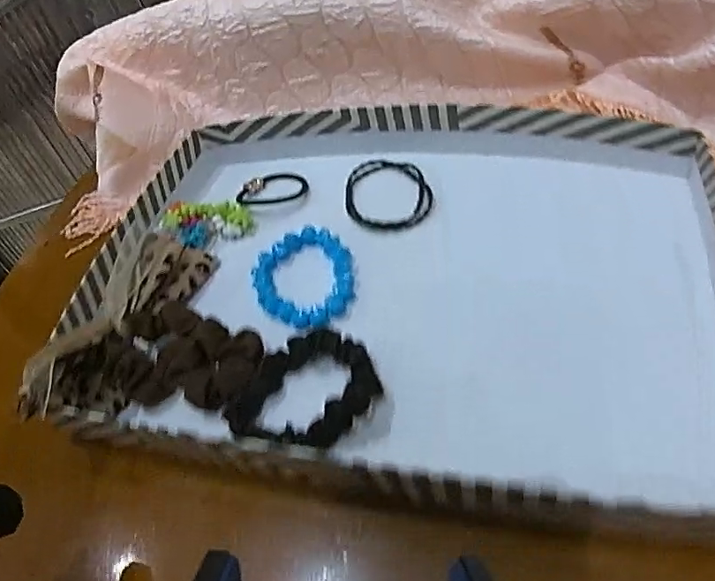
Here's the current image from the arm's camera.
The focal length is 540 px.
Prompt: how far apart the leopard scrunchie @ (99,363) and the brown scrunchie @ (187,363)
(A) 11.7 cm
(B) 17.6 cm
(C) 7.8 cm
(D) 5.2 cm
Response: D

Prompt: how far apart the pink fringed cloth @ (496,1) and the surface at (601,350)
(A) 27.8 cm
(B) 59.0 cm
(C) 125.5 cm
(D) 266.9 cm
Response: A

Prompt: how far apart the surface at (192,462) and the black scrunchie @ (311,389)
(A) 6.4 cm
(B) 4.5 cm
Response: A

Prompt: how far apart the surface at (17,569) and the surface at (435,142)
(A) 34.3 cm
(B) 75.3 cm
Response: A

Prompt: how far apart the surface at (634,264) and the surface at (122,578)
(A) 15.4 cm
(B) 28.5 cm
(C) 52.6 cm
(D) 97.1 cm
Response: B

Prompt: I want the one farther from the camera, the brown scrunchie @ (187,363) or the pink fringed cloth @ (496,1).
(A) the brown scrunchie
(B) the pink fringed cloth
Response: B

